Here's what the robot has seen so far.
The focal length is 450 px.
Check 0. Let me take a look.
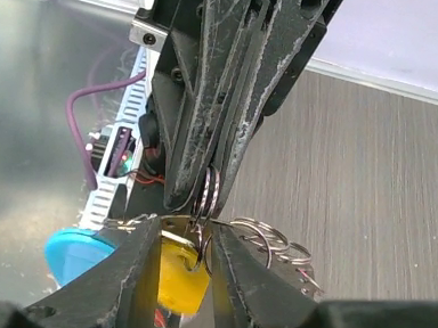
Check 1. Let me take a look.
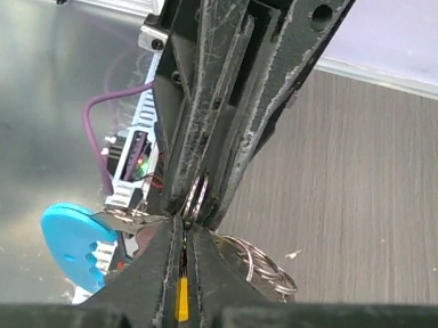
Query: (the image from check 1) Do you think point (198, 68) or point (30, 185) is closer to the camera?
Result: Depth-wise, of point (198, 68) and point (30, 185), the nearer is point (198, 68).
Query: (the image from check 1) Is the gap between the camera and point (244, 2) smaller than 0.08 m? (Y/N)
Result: N
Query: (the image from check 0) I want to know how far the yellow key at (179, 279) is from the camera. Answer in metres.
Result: Judging by eye, the yellow key at (179, 279) is 0.158 m from the camera.
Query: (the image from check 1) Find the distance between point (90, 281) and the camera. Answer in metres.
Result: Point (90, 281) sits 0.220 m from the camera.
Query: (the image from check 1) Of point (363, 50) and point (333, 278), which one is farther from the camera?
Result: Of the two, point (333, 278) and point (363, 50), the farther is point (363, 50).
